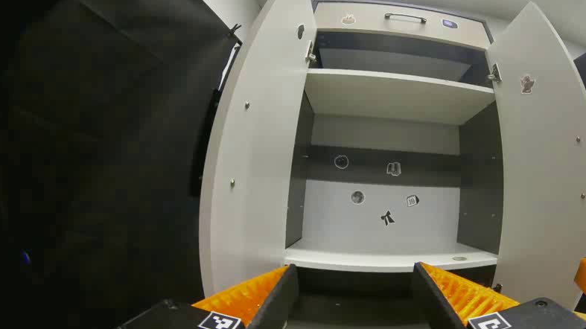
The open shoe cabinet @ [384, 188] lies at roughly 65 cm from the camera.
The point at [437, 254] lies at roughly 48 cm from the camera.
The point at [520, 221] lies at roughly 28 cm from the camera.
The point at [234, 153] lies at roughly 25 cm from the camera.
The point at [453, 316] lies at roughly 6 cm from the camera.
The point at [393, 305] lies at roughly 50 cm from the camera.
